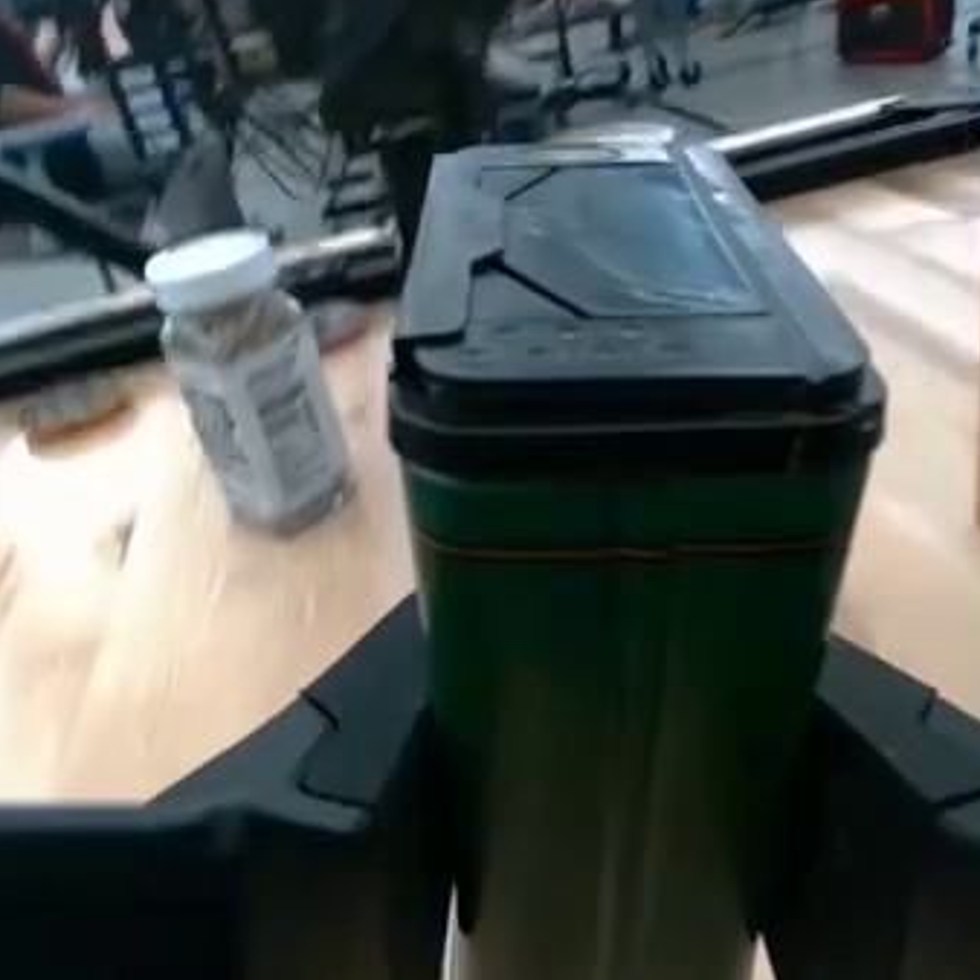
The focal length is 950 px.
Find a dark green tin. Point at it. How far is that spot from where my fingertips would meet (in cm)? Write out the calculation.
Where the fingertips would meet: at (590, 622), depth: about 10.9 cm
Dark green tin: at (627, 497), depth: about 5.9 cm
Forward = object depth - fingertip depth = 5.9 - 10.9 = -5.0 cm
Right of the fingertips: about -0.2 cm
Down from the fingertips: about -1.6 cm
Distance = sqrt(forward^2 + right^2 + down^2) = sqrt((-5.0)^2 + (-0.2)^2 + (-1.6)^2) = 5.3 cm
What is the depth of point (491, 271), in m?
0.071
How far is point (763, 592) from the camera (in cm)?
6.2
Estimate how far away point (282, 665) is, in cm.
29.7
